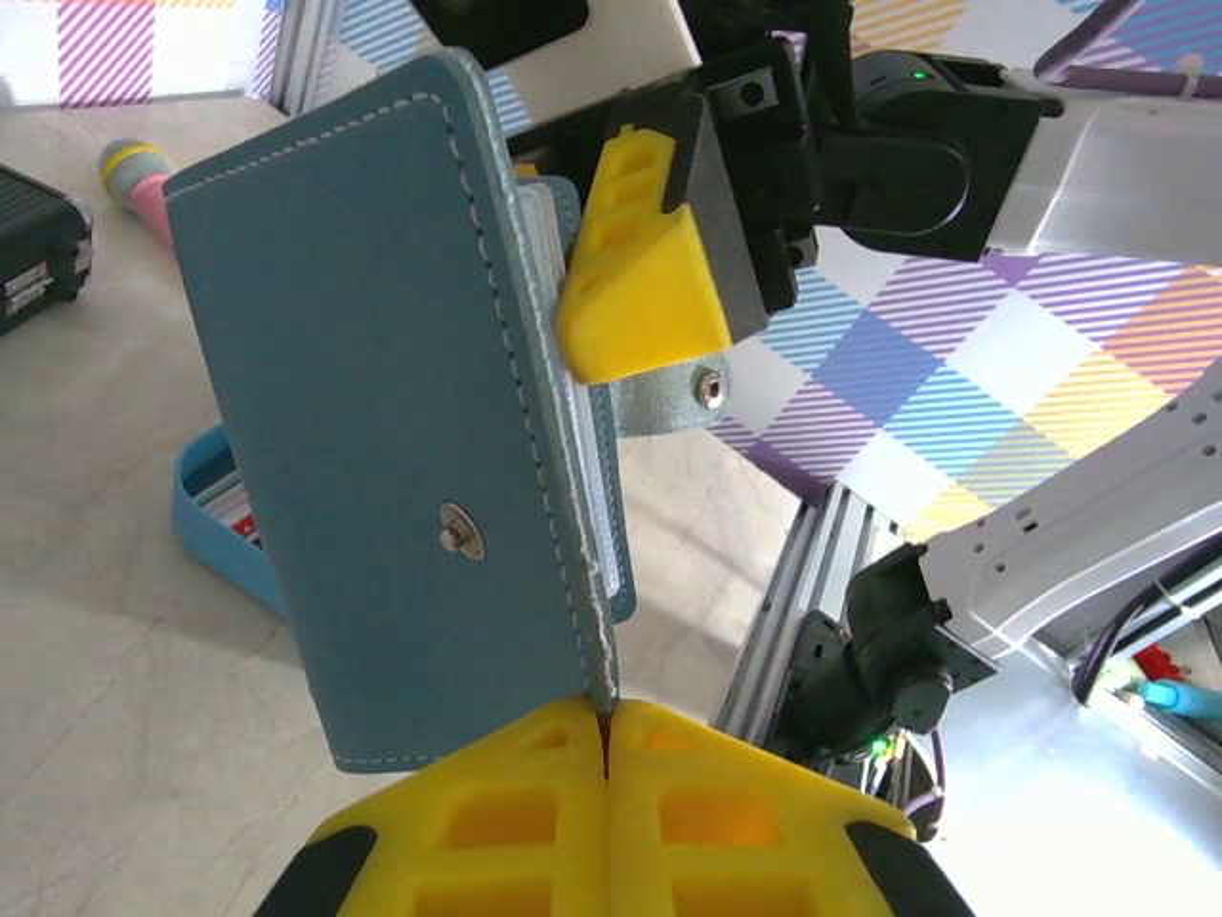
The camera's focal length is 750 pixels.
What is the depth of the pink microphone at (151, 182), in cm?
56.6
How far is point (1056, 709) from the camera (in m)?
0.690
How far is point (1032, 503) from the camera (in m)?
0.414
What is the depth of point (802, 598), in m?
0.629
